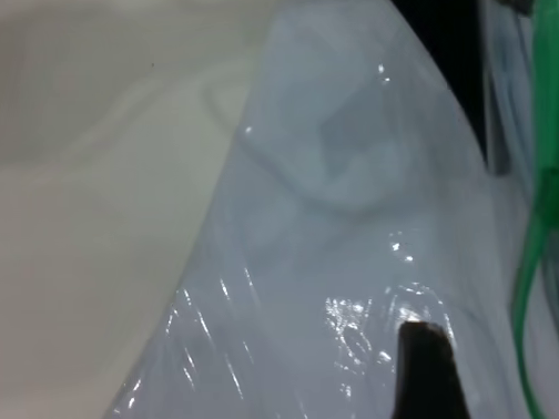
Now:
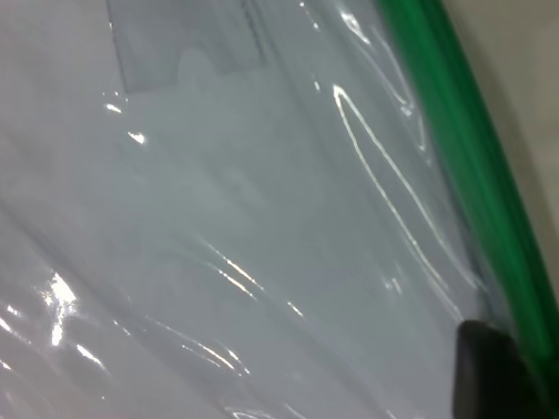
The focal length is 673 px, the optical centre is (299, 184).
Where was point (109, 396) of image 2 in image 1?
out of view
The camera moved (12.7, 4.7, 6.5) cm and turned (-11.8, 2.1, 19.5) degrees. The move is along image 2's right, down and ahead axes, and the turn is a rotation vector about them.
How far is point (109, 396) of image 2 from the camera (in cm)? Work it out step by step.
Same point in image 1: out of view, so can't triangulate
Depth by eye ≈ 21.1 cm
